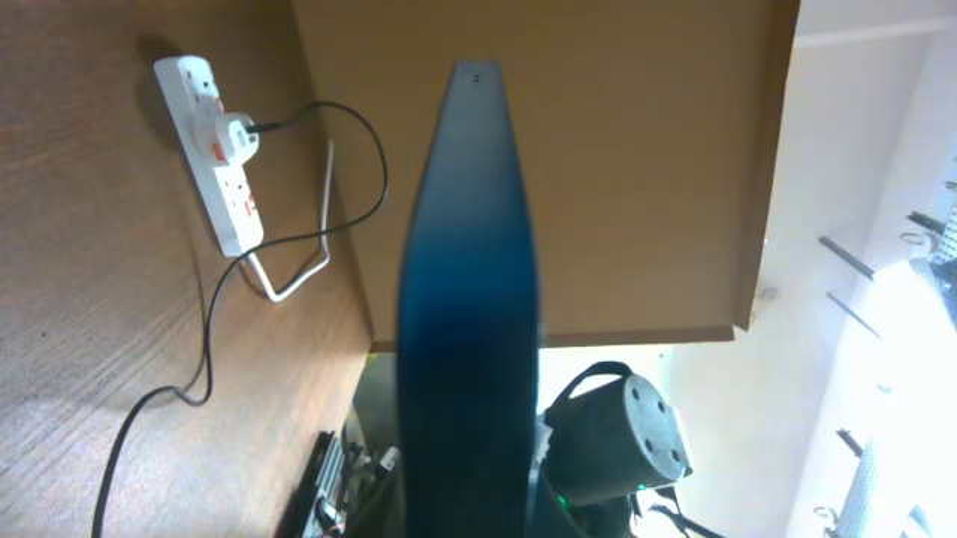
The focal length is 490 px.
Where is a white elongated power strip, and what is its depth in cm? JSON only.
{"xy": [184, 72], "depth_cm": 46.3}
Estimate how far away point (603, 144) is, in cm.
85.6
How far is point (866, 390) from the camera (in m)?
2.939
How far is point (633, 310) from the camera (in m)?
1.010
